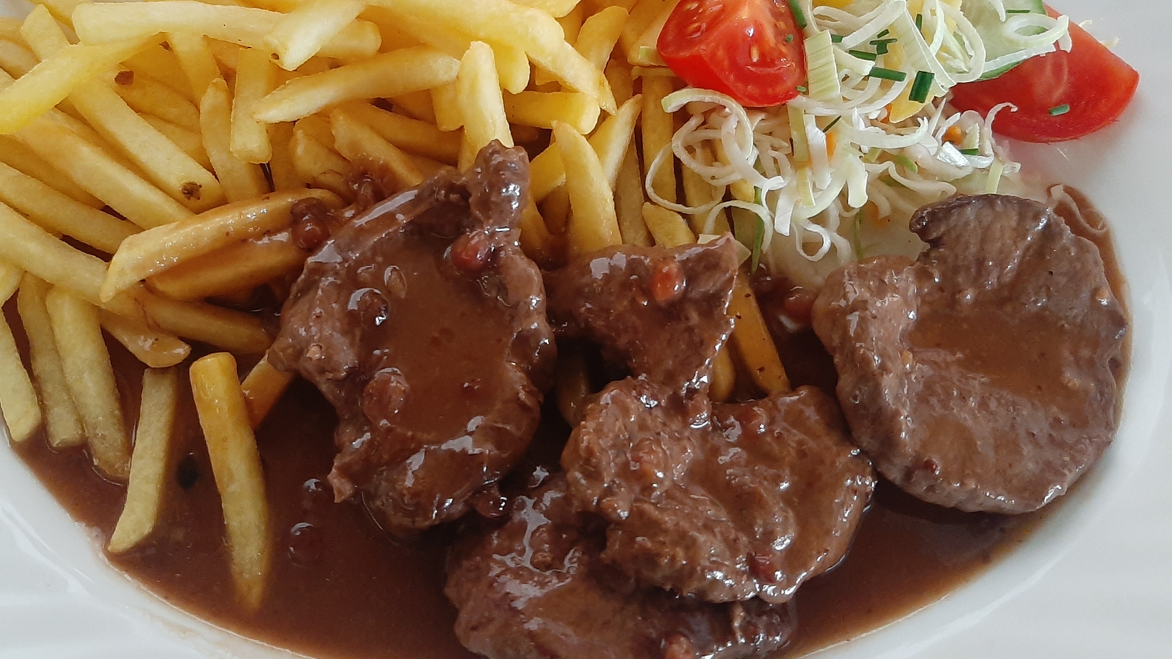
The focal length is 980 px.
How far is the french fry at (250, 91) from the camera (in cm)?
20.5
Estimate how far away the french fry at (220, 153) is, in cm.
20.7
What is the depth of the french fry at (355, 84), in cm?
19.3
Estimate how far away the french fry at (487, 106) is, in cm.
20.0
